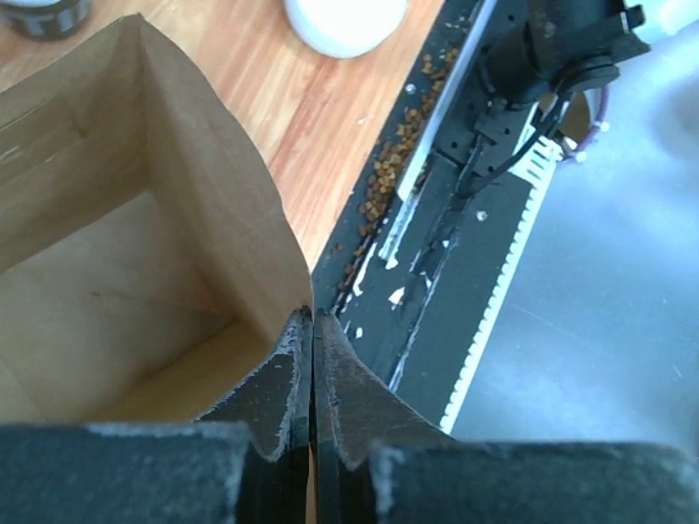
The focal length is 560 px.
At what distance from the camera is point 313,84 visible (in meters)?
0.445

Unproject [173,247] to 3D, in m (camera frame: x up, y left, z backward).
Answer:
(0.010, 0.120, -0.371)

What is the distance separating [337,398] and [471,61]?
1.543ft

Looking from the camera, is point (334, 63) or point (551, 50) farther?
point (334, 63)

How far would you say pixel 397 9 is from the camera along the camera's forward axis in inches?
16.90

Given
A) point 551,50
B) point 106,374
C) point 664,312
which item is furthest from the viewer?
point 664,312

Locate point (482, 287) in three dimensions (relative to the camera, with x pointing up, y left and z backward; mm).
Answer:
(-22, -113, -484)

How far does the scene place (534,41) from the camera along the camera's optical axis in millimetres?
402

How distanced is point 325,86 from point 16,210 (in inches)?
10.50

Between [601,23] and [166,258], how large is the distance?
0.324 metres

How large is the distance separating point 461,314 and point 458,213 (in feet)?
0.284

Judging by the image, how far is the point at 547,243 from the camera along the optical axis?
0.516 metres

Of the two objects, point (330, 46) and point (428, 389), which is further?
point (428, 389)

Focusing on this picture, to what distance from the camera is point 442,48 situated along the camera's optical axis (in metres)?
0.496

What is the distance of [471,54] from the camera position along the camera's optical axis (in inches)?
19.68

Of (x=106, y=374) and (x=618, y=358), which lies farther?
(x=618, y=358)

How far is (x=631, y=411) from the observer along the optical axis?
0.535 m

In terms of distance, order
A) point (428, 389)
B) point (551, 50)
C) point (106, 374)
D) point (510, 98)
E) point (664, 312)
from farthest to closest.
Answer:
point (664, 312) → point (510, 98) → point (428, 389) → point (551, 50) → point (106, 374)

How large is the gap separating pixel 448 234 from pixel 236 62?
0.222 meters

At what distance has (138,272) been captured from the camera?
0.364 m

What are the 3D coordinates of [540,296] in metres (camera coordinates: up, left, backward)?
(-0.031, -0.170, -0.507)

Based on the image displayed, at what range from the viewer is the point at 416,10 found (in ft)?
1.594

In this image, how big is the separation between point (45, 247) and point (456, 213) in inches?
12.52
